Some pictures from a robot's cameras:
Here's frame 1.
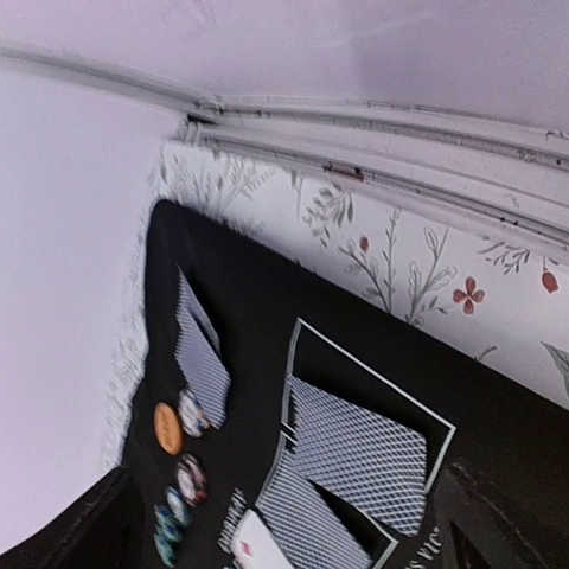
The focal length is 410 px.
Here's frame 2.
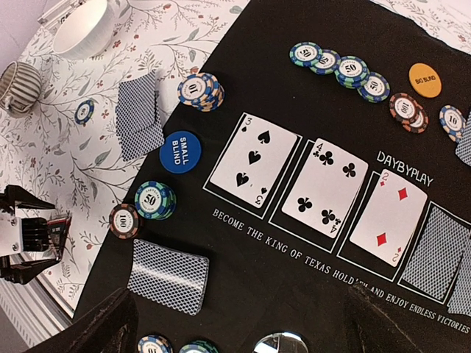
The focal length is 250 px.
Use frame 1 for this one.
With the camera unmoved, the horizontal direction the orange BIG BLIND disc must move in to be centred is right.
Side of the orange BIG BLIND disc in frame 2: right.
